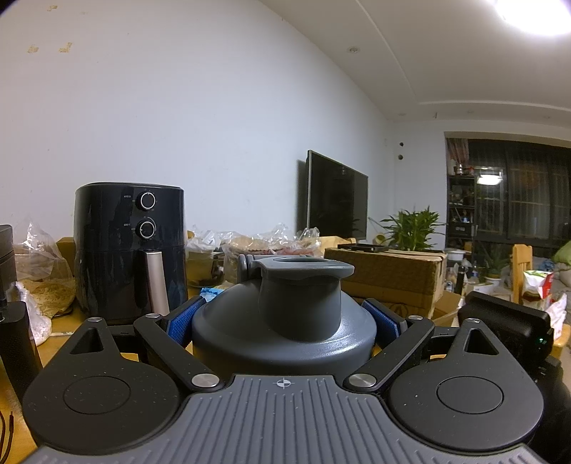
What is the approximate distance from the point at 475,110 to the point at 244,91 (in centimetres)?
305.2

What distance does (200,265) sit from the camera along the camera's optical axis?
76.6cm

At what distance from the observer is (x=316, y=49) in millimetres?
1752

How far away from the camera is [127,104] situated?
0.778 metres

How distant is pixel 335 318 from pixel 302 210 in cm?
162.8

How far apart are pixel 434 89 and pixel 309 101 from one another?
5.613 ft

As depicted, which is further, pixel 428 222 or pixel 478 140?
pixel 478 140

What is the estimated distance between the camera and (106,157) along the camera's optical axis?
0.755 m

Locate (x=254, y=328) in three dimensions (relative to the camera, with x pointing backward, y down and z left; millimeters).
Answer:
(-94, 32, 10)

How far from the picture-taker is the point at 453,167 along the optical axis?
304.3 centimetres

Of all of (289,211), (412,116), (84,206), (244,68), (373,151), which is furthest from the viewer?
(412,116)

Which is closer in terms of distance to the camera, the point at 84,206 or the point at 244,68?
the point at 84,206

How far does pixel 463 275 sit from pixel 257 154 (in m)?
1.862

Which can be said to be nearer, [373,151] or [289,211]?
[289,211]

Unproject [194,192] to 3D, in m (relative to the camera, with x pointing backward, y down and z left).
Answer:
(-1.079, -0.206, 0.378)

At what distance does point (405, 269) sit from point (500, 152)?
389.7 cm

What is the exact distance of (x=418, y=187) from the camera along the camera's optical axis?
3.121m

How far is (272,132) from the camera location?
4.684 feet

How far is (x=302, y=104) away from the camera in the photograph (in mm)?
1634

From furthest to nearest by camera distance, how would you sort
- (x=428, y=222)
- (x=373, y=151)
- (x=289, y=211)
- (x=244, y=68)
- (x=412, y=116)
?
1. (x=412, y=116)
2. (x=373, y=151)
3. (x=428, y=222)
4. (x=289, y=211)
5. (x=244, y=68)

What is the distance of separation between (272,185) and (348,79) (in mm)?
1632

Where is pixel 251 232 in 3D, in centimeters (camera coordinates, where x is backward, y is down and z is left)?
(-136.7, -4.5, 16.3)

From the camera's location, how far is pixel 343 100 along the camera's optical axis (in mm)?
2115
